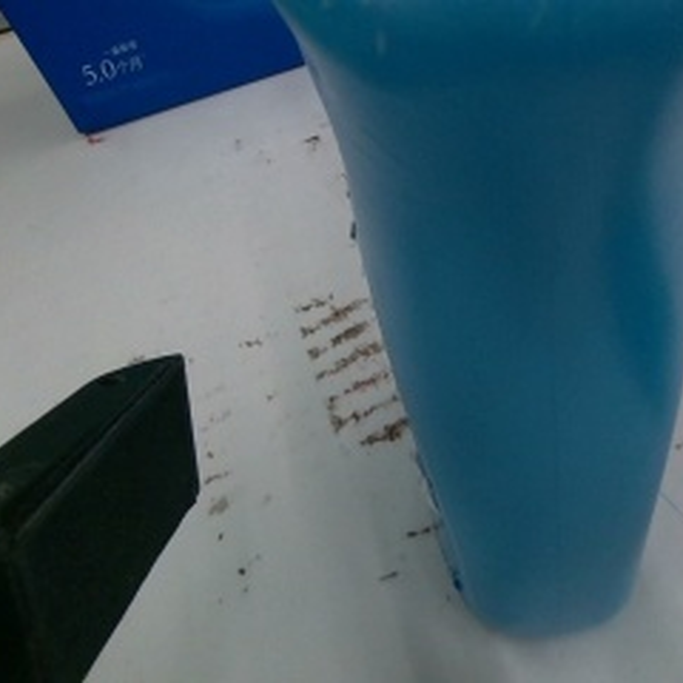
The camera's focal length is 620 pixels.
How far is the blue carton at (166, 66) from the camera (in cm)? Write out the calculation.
Actual size ≈ 13.2 cm
Edge pixels: (38, 66), (294, 66)
Size in pixels = 294 - 38 = 256 px
Depth = focal length · actual size / size in pixels = 620 · 13.2 / 256 = 32.0 cm
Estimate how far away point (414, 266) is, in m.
0.08
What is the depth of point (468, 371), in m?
0.09
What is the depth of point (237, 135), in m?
0.32
